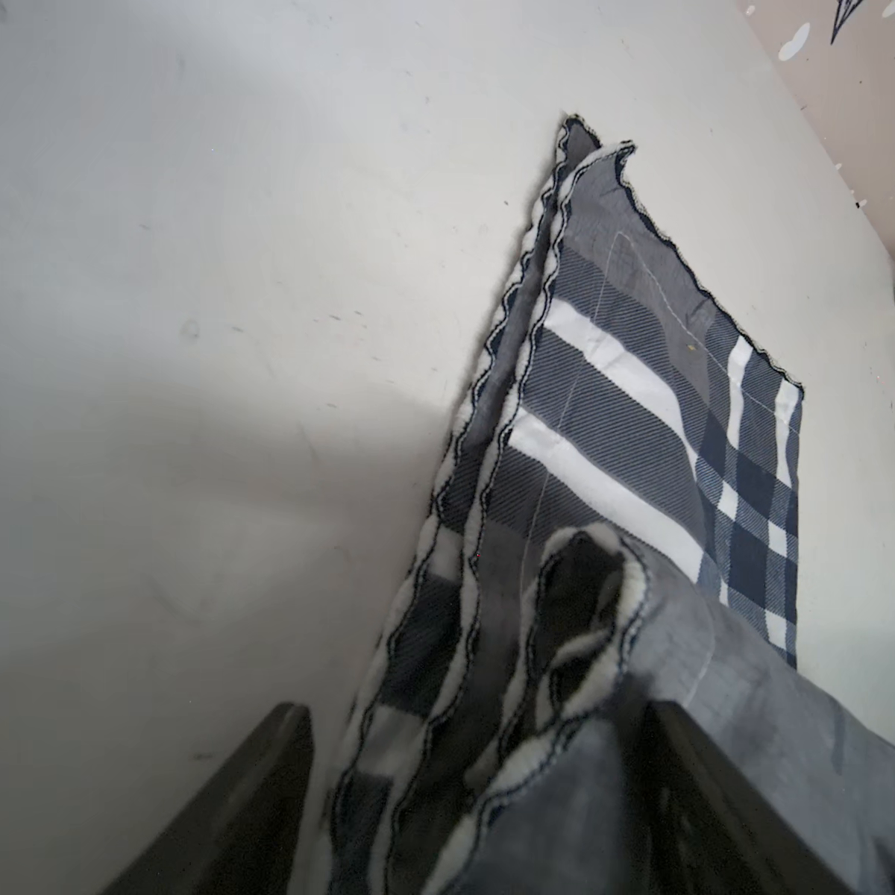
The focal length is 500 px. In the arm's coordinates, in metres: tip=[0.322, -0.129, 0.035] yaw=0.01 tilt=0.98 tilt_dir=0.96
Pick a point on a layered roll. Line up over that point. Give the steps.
Layered roll: pixel (468, 621)
Where the gripper would land: (480, 722)
Offset right in the picture: about 0.013 m, after correcting for the viewing angle (in raw pixels, the point is left of the landing spot)
Offset up in the picture: about 0.016 m
Picture right, in the arm's axes = (cos(yaw), sin(yaw)) = (cos(0.01), sin(0.01)) = (1.000, 0.010)
Picture up, in the arm's axes = (-sin(yaw), cos(yaw)) = (-0.010, 1.000)
Move = offset right * picture right + offset up * picture up = 0.013 * (1.000, 0.010) + 0.016 * (-0.010, 1.000) = (0.013, 0.016) m
New position = tip + move = (0.322, -0.129) + (0.013, 0.016) = (0.335, -0.113) m
Length of the move = sqrt(0.013^2 + 0.016^2) = 0.021 m
Lined up already (within 0.02 m)? 0.021 >= 0.02, so no
